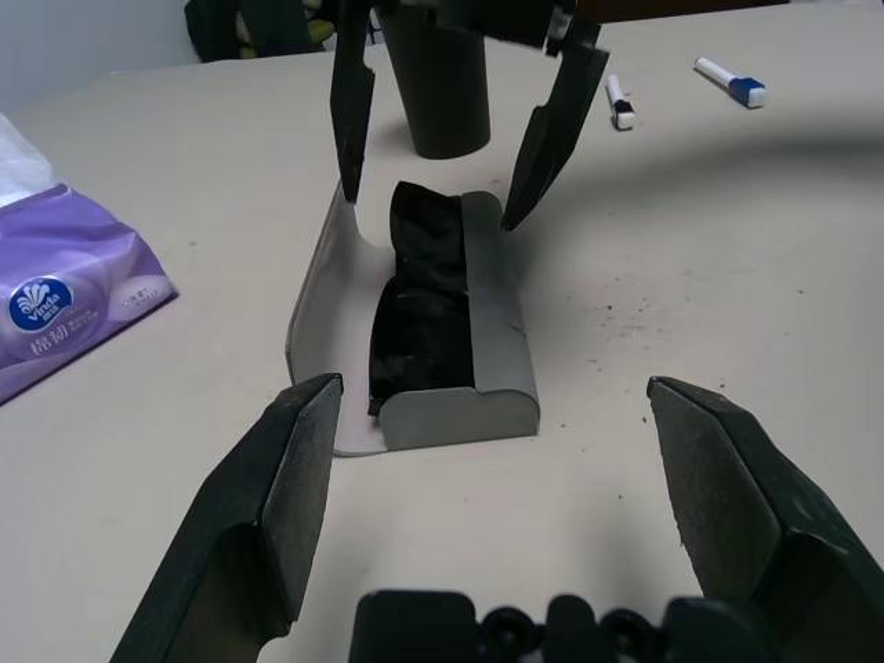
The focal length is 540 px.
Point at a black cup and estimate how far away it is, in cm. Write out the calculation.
Pixel: (438, 84)
Edge pixels: (399, 89), (485, 65)
Size in the image = √((485 - 399)² + (89 - 65)²) = 89 px
True size ≈ 6.1 cm
Depth = focal length × true size / size in the image = 540 × 6.1 / 89 = 37.0 cm
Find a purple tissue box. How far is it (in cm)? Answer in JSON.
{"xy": [61, 299], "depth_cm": 26.3}
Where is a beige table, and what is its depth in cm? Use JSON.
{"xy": [718, 264], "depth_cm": 25.0}
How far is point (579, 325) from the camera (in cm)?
23.5
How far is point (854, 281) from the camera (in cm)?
22.5
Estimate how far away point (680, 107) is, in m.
0.401
